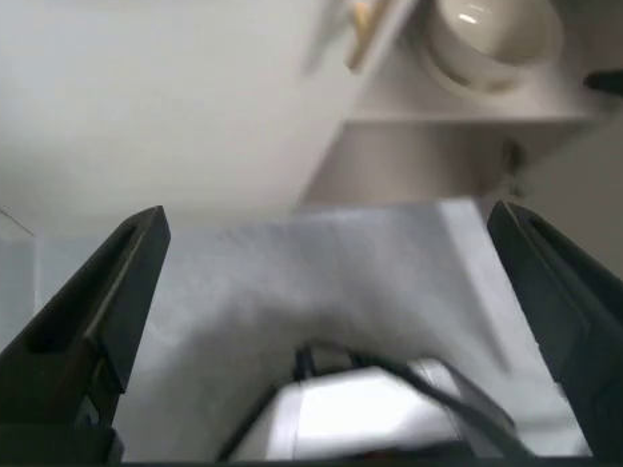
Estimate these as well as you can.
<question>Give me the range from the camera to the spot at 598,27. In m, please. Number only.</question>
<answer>0.559</answer>
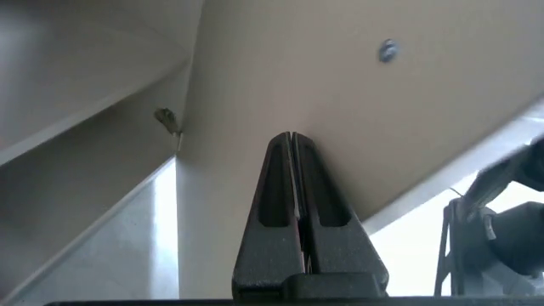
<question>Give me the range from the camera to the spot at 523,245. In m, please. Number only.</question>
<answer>0.345</answer>
